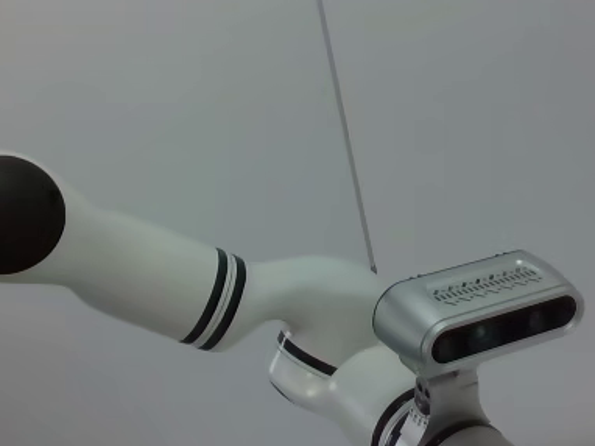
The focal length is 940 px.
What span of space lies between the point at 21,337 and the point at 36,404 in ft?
0.216

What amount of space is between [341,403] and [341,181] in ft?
1.382

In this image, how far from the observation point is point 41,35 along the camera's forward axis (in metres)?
0.895

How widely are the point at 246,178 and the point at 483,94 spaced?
24.2 cm

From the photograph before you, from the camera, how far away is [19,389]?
0.920 metres

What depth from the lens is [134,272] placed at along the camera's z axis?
505mm

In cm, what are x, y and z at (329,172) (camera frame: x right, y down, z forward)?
(3.1, -4.9, 90.4)

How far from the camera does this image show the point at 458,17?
2.923 feet

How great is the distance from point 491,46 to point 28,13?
44.0 cm

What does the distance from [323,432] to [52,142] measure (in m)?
0.380

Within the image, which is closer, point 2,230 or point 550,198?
point 2,230

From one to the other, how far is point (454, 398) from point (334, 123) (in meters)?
0.479

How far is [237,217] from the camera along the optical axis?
908 mm

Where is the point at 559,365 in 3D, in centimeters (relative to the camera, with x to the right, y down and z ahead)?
(25.5, 13.8, 91.8)

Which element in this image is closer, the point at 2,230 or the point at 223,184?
the point at 2,230

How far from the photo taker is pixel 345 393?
507 millimetres

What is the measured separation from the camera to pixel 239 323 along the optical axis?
0.524m

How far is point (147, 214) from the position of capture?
2.977ft

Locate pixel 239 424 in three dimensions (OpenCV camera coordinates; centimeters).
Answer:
(-5.6, 19.4, 92.3)

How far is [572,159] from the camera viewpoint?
35.48 inches

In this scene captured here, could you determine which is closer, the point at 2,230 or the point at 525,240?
the point at 2,230
